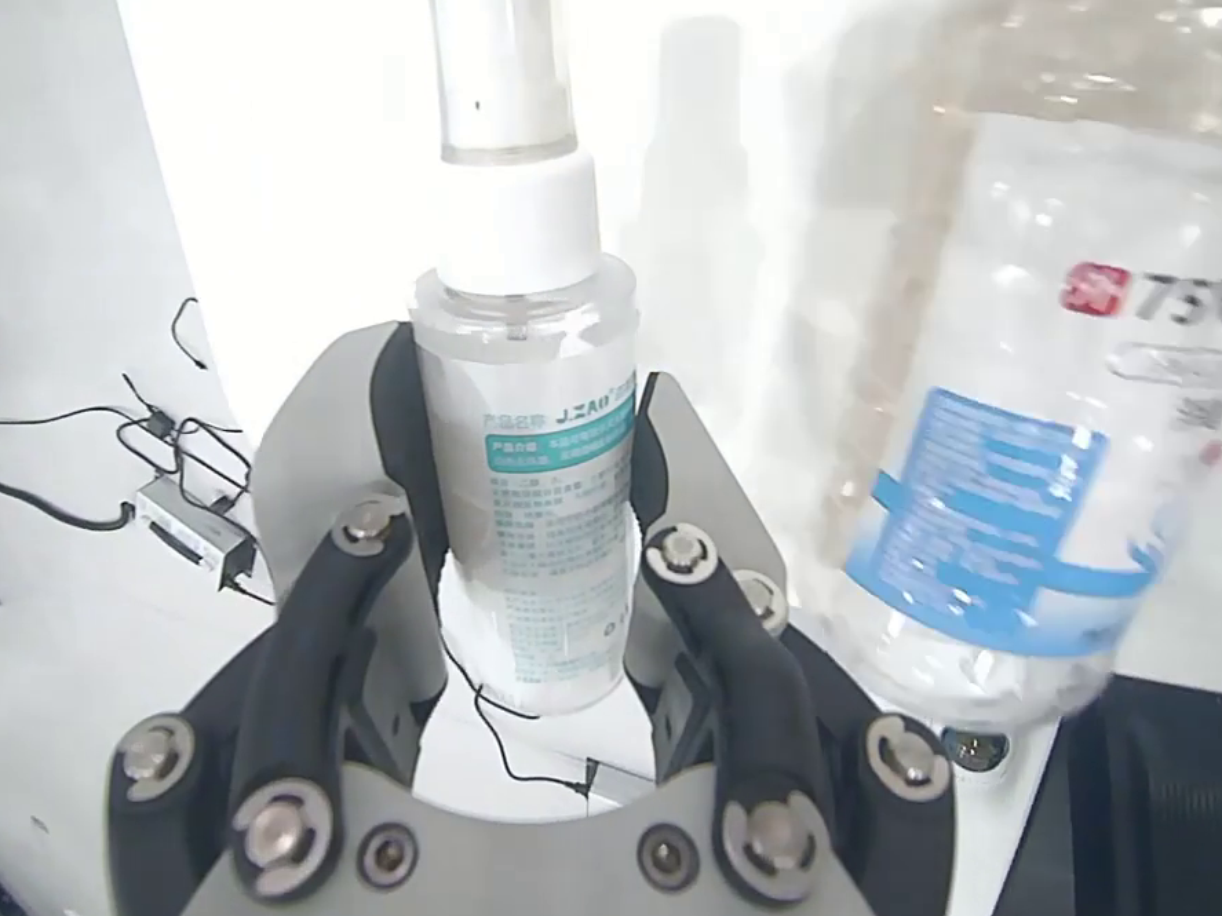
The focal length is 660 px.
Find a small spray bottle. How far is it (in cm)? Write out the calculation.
Position in the image: (525, 323)
Endpoints: (413, 323), (637, 323)
Size in pixels = 637 − 413 = 224 px
Real size ≈ 3.6 cm
Depth = focal length × real size / size in pixels = 660 × 3.6 / 224 = 10.6 cm
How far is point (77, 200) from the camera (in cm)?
112.9
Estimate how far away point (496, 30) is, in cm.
8.6
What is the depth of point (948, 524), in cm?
11.6
